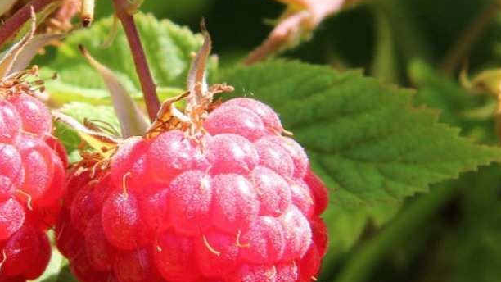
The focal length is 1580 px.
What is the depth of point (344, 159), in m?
0.133
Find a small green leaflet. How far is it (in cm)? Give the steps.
Location: (360, 130)
Edge pixels: (225, 73), (500, 160)
Apparent size = √((500 - 225)² + (160 - 73)²) = 288 px
Physical size ≈ 2.4 cm
Depth = focal length · physical size / apparent size = 1580 · 2.4 / 288 = 13.2 cm
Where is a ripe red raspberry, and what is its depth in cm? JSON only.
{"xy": [202, 245], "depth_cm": 11.2}
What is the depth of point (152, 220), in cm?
11.2
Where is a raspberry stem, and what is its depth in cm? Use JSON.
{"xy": [135, 47], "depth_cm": 12.1}
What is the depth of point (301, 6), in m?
0.144
